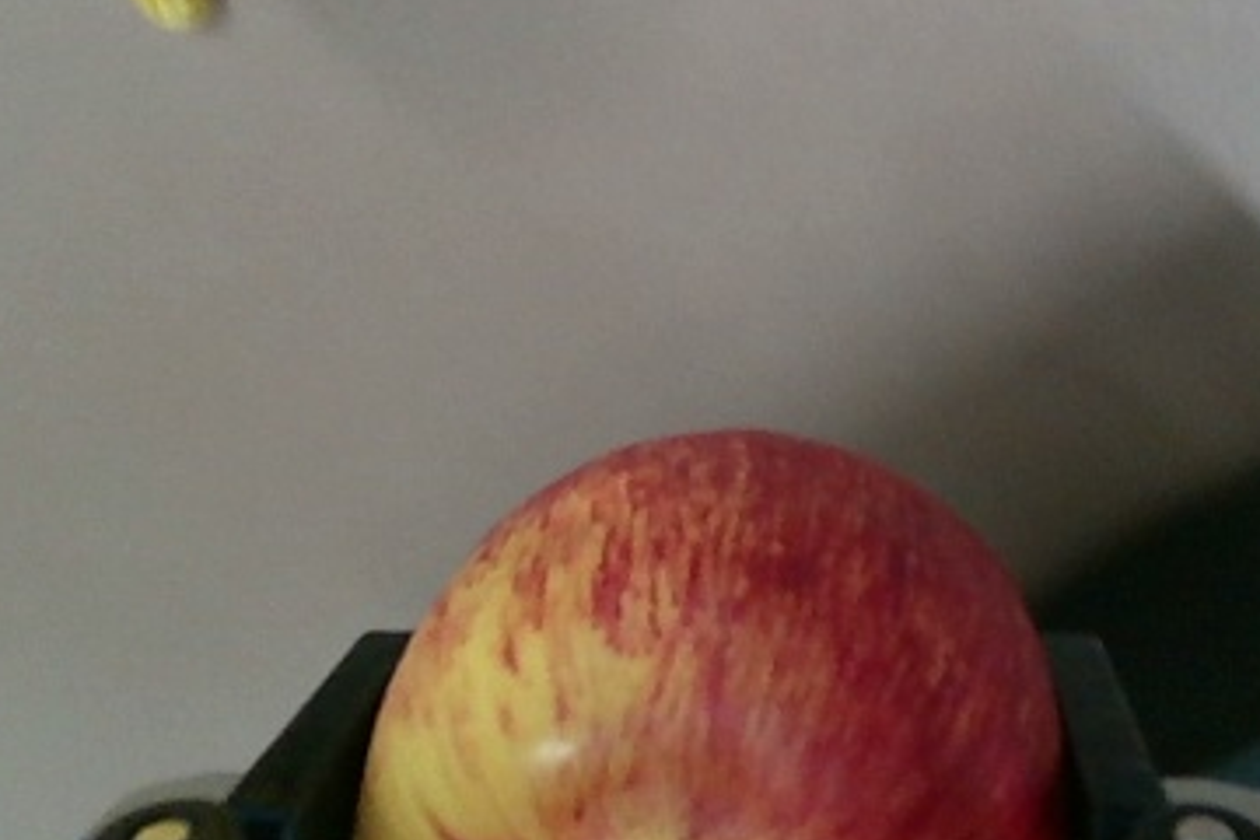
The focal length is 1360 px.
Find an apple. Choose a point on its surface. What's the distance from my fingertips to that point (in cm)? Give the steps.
Where the fingertips would meet: at (727, 737), depth ~ 16.4 cm
Apple: at (719, 761), depth ~ 11.1 cm
Ahead = object depth - fingertip depth = 11.1 - 16.4 = -5.3 cm
Right of the fingertips ~ 0.3 cm
Down from the fingertips ~ -1.8 cm
Total distance = sqrt(ahead**2 + right**2 + down**2) = sqrt((-5.3)**2 + 0.3**2 + (-1.8)**2) = 5.6 cm
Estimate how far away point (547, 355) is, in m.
0.360
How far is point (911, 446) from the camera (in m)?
0.359
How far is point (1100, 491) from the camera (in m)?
0.357
